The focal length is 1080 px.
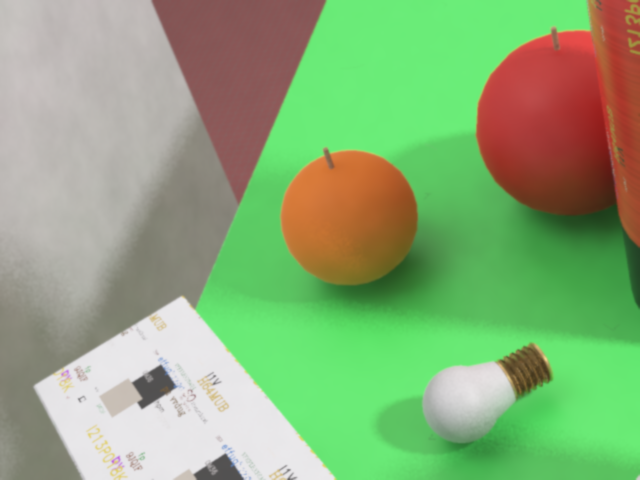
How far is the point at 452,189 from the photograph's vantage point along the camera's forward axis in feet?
1.730

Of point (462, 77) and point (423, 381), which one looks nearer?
point (423, 381)

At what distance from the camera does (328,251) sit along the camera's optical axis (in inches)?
18.14

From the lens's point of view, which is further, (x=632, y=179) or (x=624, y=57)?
(x=632, y=179)

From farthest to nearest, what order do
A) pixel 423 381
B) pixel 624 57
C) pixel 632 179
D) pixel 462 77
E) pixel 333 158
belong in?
1. pixel 462 77
2. pixel 333 158
3. pixel 423 381
4. pixel 632 179
5. pixel 624 57

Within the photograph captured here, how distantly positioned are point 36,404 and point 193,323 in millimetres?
456

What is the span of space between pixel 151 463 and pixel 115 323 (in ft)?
1.917

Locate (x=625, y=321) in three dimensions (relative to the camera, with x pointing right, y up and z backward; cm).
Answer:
(12.1, -3.2, -42.8)

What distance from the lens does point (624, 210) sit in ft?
1.311

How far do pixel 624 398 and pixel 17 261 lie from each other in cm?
50.9

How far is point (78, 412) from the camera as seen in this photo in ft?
1.172

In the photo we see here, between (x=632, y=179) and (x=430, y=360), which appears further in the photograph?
(x=430, y=360)

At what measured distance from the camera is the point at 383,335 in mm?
462

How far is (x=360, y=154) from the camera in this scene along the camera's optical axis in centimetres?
47.6

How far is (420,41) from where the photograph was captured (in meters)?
0.649

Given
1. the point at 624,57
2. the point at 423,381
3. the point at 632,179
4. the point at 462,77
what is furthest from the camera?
the point at 462,77

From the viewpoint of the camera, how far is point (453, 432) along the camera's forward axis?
391mm

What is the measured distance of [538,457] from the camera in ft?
1.280

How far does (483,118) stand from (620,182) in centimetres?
8.9

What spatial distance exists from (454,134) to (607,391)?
7.79 inches

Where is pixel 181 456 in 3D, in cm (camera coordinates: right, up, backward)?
(-4.2, -6.6, -32.8)

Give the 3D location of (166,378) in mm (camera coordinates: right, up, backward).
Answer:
(-51, -46, -357)

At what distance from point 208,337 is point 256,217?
195mm
